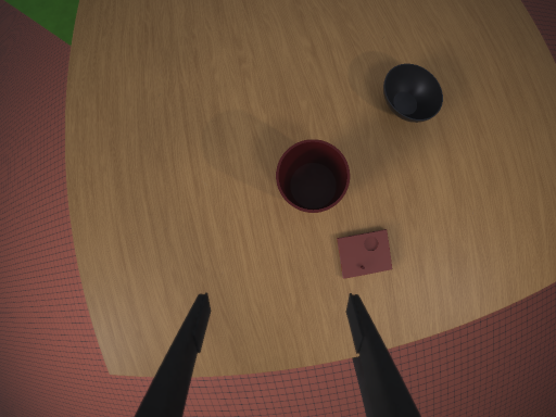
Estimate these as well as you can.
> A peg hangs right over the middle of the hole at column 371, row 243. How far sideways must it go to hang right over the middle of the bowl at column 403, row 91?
Approx. 22 cm.
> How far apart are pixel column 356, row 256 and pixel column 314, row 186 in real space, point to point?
Approx. 12 cm.
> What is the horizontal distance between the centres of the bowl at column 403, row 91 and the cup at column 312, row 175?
Approx. 20 cm.
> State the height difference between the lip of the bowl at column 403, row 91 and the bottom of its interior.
Approx. 5 cm.
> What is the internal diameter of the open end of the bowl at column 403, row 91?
Approx. 9 cm.
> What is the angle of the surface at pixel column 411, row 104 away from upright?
Approx. 88°.
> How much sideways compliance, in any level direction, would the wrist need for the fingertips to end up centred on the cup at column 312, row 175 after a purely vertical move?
Approx. 9 cm.
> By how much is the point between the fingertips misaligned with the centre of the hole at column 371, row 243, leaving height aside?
Approx. 10 cm.
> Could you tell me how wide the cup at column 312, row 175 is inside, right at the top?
Approx. 8 cm.
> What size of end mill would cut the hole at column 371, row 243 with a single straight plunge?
Approx. 2 cm.
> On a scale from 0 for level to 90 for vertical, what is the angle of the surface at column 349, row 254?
Approx. 0°.
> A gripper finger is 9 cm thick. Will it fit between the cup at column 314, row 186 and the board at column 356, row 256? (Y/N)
N.
